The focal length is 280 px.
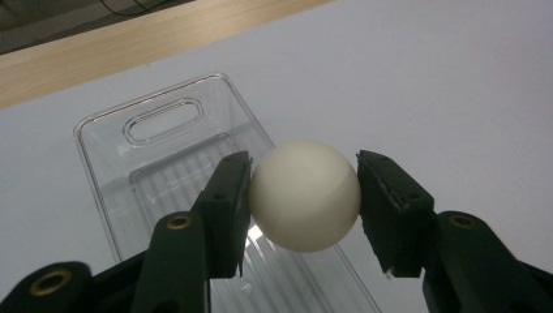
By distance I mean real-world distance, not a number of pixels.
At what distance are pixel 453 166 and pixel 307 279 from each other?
0.173 m

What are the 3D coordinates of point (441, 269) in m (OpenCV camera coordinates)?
(0.038, 0.026, 0.065)

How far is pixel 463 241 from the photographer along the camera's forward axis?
0.199ft

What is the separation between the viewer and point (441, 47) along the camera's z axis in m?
0.332

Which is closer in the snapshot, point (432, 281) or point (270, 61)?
point (432, 281)

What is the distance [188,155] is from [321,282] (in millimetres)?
147

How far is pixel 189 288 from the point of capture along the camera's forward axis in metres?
0.051

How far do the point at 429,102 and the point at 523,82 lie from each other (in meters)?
0.125

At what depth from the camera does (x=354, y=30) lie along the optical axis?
332mm

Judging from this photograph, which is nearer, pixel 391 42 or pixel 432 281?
pixel 432 281

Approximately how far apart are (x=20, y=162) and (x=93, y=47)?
15.3 centimetres

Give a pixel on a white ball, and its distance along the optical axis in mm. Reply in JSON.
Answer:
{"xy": [304, 194], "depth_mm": 82}

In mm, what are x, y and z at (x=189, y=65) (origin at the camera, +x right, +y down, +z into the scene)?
(-88, -93, 287)

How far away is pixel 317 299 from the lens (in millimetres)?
201

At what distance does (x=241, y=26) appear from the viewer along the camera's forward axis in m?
0.344

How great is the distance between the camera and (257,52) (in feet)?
0.995

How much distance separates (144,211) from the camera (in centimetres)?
21.9

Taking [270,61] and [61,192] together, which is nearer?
[61,192]
